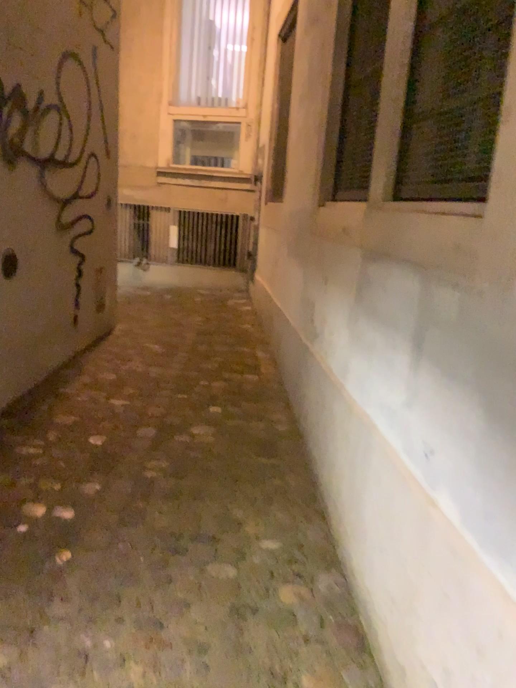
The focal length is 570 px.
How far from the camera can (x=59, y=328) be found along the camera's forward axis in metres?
3.15

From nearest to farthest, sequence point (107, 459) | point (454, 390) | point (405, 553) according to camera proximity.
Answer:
1. point (454, 390)
2. point (405, 553)
3. point (107, 459)

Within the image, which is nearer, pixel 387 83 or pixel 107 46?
pixel 387 83

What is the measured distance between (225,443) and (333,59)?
5.83 feet

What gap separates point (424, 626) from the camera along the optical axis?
1206 mm

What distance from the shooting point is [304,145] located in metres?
3.06

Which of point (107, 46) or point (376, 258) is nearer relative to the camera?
point (376, 258)

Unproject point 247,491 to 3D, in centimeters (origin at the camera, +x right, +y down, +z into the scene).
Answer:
(-4, 60, 222)

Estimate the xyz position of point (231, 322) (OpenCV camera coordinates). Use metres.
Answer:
(-0.20, -0.11, 4.51)

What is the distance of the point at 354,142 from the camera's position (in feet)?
7.62

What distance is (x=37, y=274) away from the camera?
2.86m

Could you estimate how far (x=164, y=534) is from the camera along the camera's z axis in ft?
6.34

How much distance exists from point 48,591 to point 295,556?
76 centimetres

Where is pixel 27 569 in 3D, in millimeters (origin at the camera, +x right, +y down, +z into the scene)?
(-697, 706, 1727)

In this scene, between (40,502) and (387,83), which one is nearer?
(387,83)

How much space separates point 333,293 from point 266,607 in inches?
46.5

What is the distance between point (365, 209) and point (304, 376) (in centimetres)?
103

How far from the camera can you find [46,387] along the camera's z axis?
2990 millimetres

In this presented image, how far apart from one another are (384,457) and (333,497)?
0.53 metres

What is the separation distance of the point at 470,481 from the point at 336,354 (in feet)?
3.72

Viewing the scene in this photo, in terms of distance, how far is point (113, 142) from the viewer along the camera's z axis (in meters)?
3.71

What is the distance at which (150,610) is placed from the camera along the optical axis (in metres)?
1.61

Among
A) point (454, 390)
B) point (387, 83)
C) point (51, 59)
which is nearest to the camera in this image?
point (454, 390)
